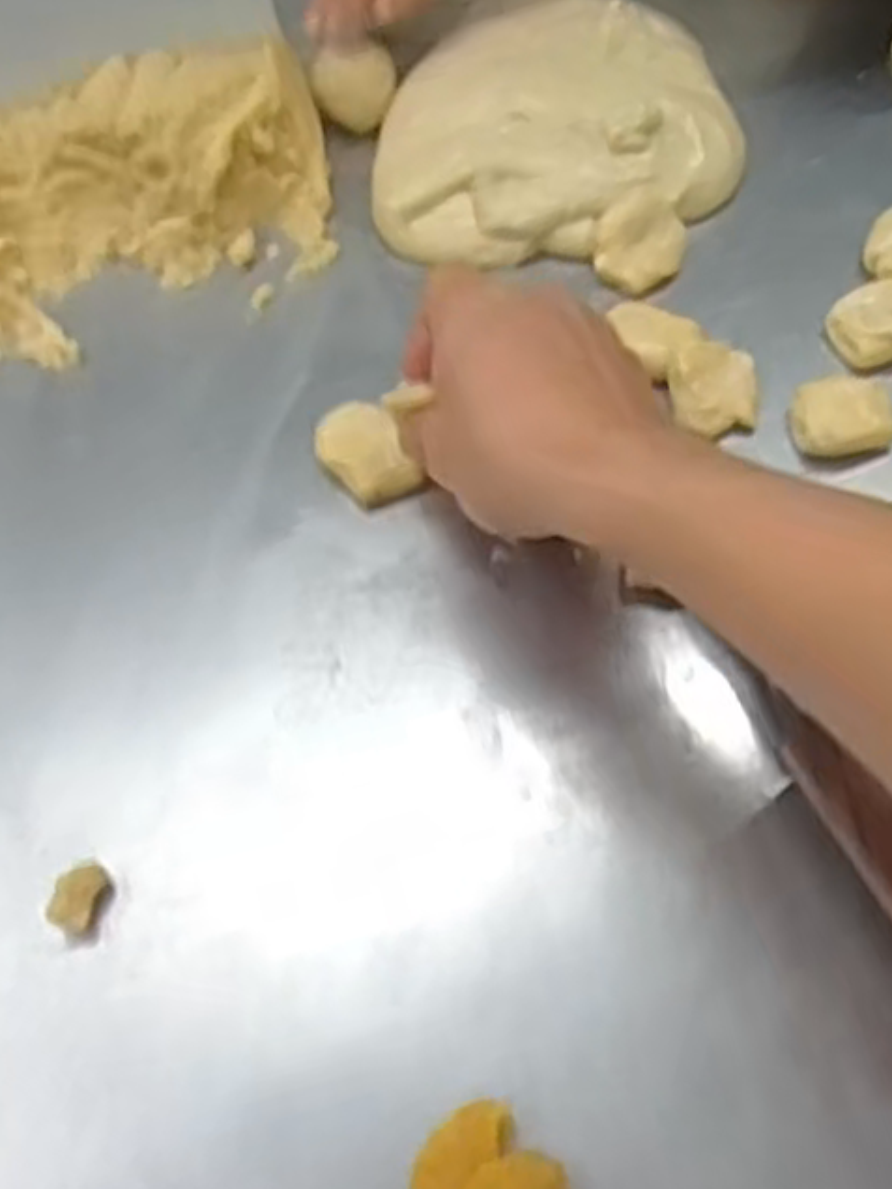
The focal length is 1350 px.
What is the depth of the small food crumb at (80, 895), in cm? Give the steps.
Endpoints: (97, 861), (62, 934)
Actual span ≈ 2.8 cm
Apparent span = √((97 - 62)² + (934 - 861)²) = 81 px
Depth = focal length · actual span / apparent span = 1350 · 2.8 / 81 = 46.7 cm
